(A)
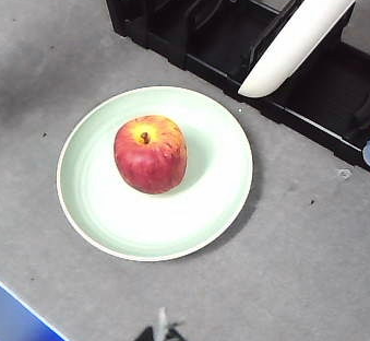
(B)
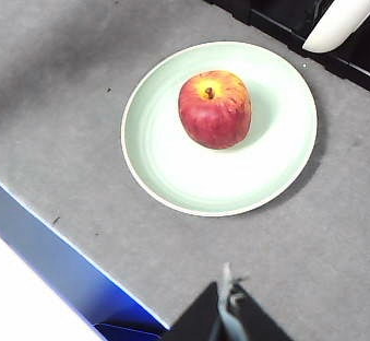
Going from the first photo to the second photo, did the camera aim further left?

yes

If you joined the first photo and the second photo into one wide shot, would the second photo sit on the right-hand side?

no

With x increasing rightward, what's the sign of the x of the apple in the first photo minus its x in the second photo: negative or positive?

negative

